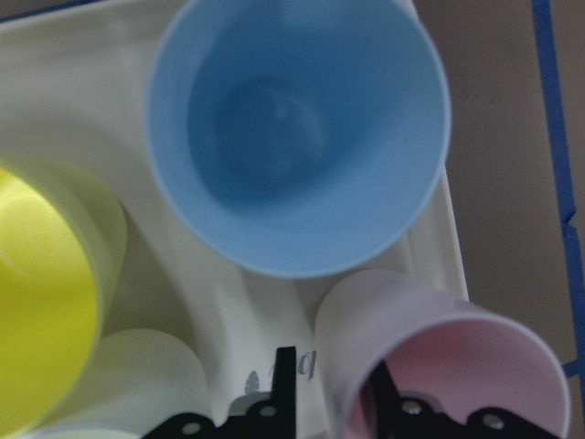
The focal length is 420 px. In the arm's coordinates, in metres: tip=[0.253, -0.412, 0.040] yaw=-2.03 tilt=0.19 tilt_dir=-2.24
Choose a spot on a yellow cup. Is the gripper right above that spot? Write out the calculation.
Yellow cup: pixel (59, 283)
Spot straight below the gripper: (327, 373)
Offset right in the image ≈ -0.104 m
Offset up in the image ≈ 0.032 m
Image right, in the arm's axes = (cos(yaw), sin(yaw)) = (cos(-2.03), sin(-2.03)) = (-0.443, -0.896)
Image up, in the arm's axes = (-sin(yaw), cos(yaw)) = (0.896, -0.443)
Move = offset right × image right + offset up × image up = -0.104 × (-0.443, -0.896) + 0.032 × (0.896, -0.443) = (0.075, 0.079) m
Goal = tip + move = (0.253, -0.412) + (0.075, 0.079) = (0.328, -0.333) m
Distance to move = √(0.075² + 0.079²) = 0.109 m
Lined up (within 0.02 m)? 0.109 ≥ 0.02, so no
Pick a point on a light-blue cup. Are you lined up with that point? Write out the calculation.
Light-blue cup: pixel (297, 123)
Spot straight below the gripper: (327, 373)
Offset right in the image ≈ -0.004 m
Offset up in the image ≈ 0.095 m
Image right, in the arm's axes = (cos(yaw), sin(yaw)) = (cos(-2.03), sin(-2.03)) = (-0.443, -0.896)
Image up, in the arm's axes = (-sin(yaw), cos(yaw)) = (0.896, -0.443)
Move = offset right × image right + offset up × image up = -0.004 × (-0.443, -0.896) + 0.095 × (0.896, -0.443) = (0.087, -0.039) m
Goal = tip + move = (0.253, -0.412) + (0.087, -0.039) = (0.340, -0.451) m
Distance to move = √(0.087² + (-0.039)²) = 0.095 m
Lined up (within 0.02 m)? 0.095 ≥ 0.02, so no
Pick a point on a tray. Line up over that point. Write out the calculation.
Tray: pixel (76, 63)
Spot straight below the gripper: (327, 373)
Offset right in the image ≈ -0.090 m
Offset up in the image ≈ 0.119 m
Image right, in the arm's axes = (cos(yaw), sin(yaw)) = (cos(-2.03), sin(-2.03)) = (-0.443, -0.896)
Image up, in the arm's axes = (-sin(yaw), cos(yaw)) = (0.896, -0.443)
Move = offset right × image right + offset up × image up = -0.090 × (-0.443, -0.896) + 0.119 × (0.896, -0.443) = (0.146, 0.028) m
Goal = tip + move = (0.253, -0.412) + (0.146, 0.028) = (0.399, -0.384) m
Distance to move = √(0.146² + 0.028²) = 0.149 m
Lined up already (within 0.02 m)? 0.149 ≥ 0.02, so no
